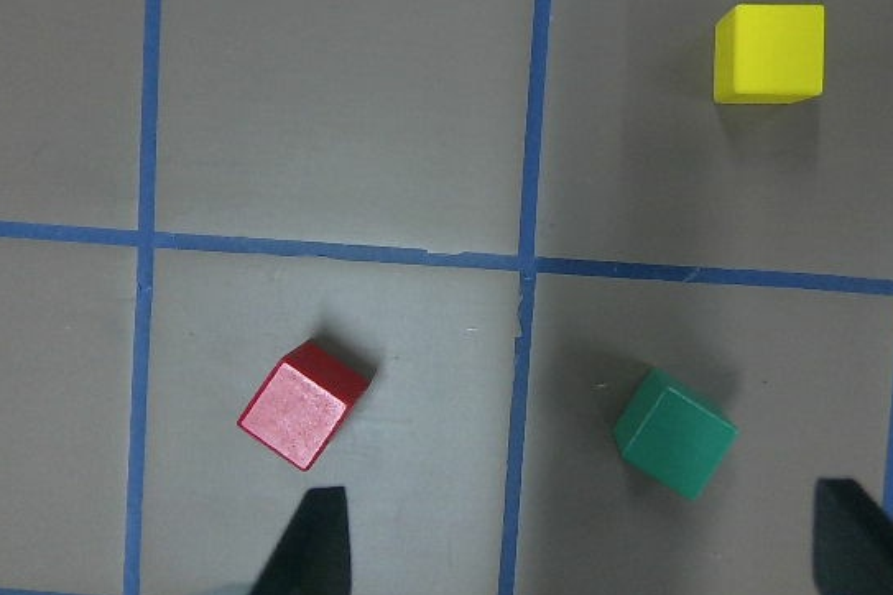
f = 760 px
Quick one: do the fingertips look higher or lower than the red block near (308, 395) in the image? lower
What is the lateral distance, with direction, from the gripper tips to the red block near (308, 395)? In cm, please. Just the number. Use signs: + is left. 13.1
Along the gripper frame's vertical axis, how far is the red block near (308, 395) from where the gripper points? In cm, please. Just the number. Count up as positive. -6.8
